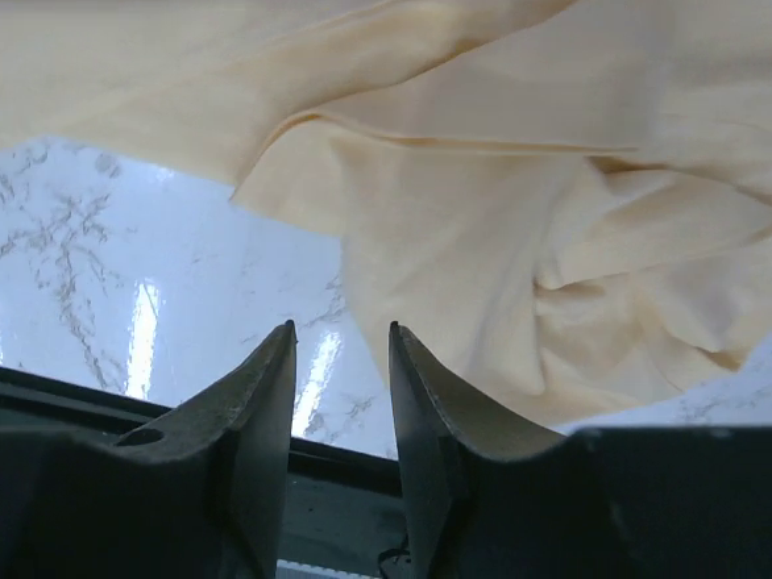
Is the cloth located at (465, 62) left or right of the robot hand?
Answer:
Right, judging by the image.
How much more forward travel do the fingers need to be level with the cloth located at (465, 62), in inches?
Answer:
It's 5.1 in.
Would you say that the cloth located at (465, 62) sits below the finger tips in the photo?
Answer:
No.
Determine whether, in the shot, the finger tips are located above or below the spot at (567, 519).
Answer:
In the shot, the finger tips are above the spot at (567, 519).
